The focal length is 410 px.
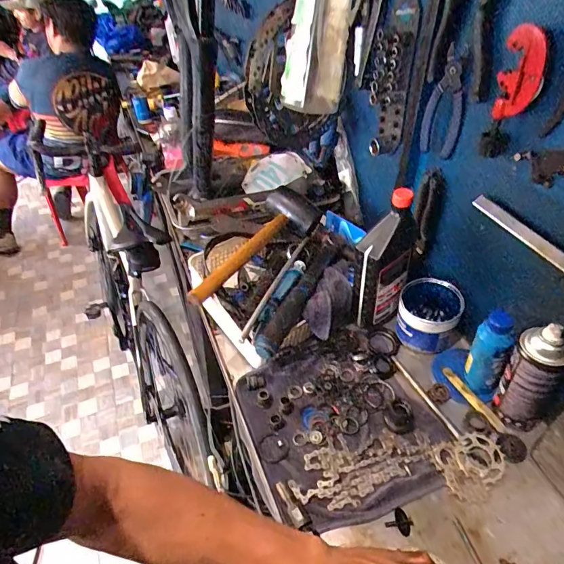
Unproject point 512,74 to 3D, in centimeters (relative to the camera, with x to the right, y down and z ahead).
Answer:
(26.9, -24.2, 48.3)

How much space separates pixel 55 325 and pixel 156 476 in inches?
69.22

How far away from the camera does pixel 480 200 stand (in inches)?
23.41

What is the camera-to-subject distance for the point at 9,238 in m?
2.226

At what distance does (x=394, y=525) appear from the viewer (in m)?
0.522

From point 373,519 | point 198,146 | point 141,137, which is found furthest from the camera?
point 141,137

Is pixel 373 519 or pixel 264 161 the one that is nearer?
pixel 373 519

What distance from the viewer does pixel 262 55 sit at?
466 mm

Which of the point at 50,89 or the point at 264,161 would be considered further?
the point at 50,89

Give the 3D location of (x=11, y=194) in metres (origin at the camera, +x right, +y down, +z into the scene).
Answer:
(-1.590, -0.517, 2.436)

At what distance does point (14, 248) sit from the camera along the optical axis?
2.228 metres

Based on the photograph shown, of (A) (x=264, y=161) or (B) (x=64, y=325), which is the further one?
(B) (x=64, y=325)

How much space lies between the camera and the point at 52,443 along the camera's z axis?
337 millimetres

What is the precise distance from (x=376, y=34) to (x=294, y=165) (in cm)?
36.5

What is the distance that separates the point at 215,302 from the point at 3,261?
6.545 feet

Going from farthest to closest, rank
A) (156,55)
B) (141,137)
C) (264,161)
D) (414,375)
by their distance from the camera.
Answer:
(156,55), (141,137), (264,161), (414,375)

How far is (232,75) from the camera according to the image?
1.379 meters

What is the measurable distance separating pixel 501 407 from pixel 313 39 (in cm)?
55.0

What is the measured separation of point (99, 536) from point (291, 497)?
25.3 cm

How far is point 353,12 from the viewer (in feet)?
2.406

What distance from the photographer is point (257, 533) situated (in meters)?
0.401

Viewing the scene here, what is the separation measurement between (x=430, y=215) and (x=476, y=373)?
0.897 ft

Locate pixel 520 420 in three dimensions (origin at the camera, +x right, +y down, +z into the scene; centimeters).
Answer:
(34.2, 19.8, 59.2)
